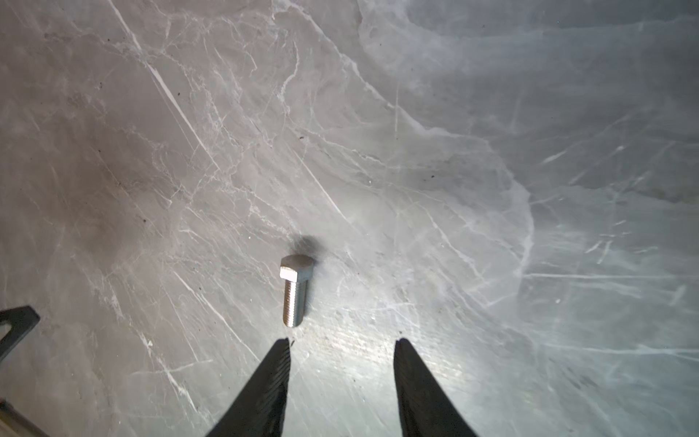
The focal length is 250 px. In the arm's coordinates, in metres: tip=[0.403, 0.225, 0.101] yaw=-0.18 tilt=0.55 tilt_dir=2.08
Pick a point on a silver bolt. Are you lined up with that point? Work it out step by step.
Silver bolt: at (297, 264)
Spot straight below the gripper: (383, 281)
Error right in the image ≈ -0.058 m
Error up in the image ≈ 0.012 m
Image right, in the arm's axes = (cos(yaw), sin(yaw)) = (cos(-0.18), sin(-0.18)) = (0.984, -0.179)
Image up, in the arm's axes = (-sin(yaw), cos(yaw)) = (0.179, 0.984)
Move = error right * image right + error up * image up = -0.058 * (0.984, -0.179) + 0.012 * (0.179, 0.984) = (-0.055, 0.022) m
Target = tip + move = (0.403, 0.225) + (-0.055, 0.022) = (0.348, 0.247) m
Length of the move = sqrt((-0.055)^2 + 0.022^2) = 0.059 m
Lined up (within 0.02 m)? 0.059 >= 0.02, so no
